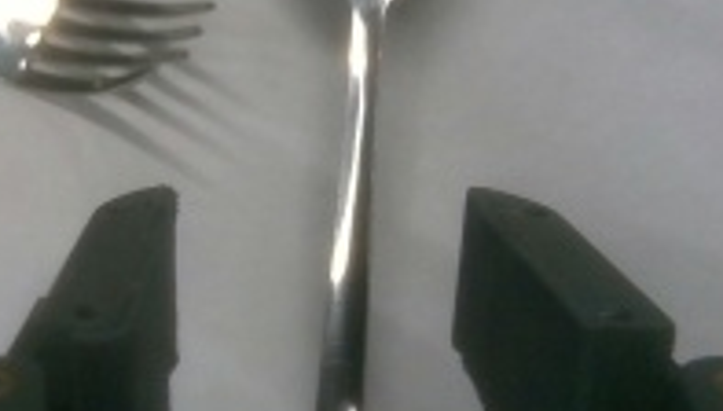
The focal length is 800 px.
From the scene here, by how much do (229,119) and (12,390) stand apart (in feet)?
0.311

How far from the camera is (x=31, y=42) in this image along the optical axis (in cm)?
15.4

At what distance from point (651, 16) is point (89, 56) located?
0.109 meters

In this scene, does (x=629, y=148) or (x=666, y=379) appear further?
(x=629, y=148)

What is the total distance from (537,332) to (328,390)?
0.063 metres

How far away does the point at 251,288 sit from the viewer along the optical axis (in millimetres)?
143

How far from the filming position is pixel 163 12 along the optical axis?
0.158 metres

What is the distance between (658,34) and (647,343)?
0.337ft

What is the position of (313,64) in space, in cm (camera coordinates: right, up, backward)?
(-1.0, 2.8, -15.7)

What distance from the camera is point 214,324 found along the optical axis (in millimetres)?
141

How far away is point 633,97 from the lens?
156mm

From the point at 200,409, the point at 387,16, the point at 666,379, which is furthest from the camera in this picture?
the point at 387,16

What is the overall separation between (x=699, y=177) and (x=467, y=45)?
0.156 ft

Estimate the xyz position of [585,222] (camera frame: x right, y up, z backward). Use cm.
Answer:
(3.9, -0.3, -14.9)

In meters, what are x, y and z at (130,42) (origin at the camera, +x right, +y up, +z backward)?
(-0.046, 0.032, -0.153)

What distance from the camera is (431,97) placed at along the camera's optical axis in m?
0.155

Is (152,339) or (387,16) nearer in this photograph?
(152,339)

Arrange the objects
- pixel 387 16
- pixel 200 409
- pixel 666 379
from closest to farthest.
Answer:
pixel 666 379 → pixel 200 409 → pixel 387 16

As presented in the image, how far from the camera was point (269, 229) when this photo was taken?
0.147m

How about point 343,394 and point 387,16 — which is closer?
point 343,394

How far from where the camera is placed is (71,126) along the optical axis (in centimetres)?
15.1

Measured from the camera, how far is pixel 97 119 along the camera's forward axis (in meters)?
0.152

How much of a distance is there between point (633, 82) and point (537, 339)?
9.0 cm
